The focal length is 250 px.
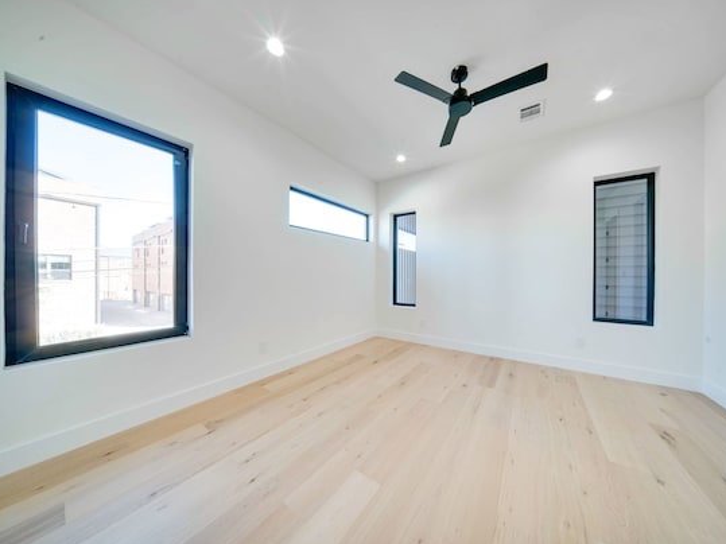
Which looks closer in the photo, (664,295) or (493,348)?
(664,295)

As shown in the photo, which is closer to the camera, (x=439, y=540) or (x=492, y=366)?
(x=439, y=540)

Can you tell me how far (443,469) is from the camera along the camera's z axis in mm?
1422

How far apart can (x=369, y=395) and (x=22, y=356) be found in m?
2.27

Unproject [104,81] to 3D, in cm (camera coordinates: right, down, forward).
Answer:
(-173, -130, 197)

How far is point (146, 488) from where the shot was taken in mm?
1474

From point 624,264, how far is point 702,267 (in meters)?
0.57

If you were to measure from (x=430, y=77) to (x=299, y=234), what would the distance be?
210cm

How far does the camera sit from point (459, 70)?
6.52 feet

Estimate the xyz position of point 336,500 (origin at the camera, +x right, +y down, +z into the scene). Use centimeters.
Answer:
(-11, 115, 128)

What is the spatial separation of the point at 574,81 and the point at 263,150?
3005mm

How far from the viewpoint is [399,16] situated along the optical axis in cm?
168

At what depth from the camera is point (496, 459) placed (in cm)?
146

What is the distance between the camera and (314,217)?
11.5ft

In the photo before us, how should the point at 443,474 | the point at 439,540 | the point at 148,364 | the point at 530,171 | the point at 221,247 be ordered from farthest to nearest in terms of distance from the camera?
the point at 530,171 > the point at 221,247 > the point at 148,364 > the point at 443,474 > the point at 439,540

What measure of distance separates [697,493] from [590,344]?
1.76 metres

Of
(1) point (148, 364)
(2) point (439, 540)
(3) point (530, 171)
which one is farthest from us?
(3) point (530, 171)

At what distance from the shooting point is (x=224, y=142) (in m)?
2.57

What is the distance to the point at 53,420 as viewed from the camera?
1768 millimetres

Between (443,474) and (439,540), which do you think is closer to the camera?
(439,540)

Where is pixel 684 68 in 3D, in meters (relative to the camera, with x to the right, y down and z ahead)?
(2.63, -1.65, 1.79)

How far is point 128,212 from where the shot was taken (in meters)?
2.19

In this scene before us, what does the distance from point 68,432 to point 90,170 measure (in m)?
1.75
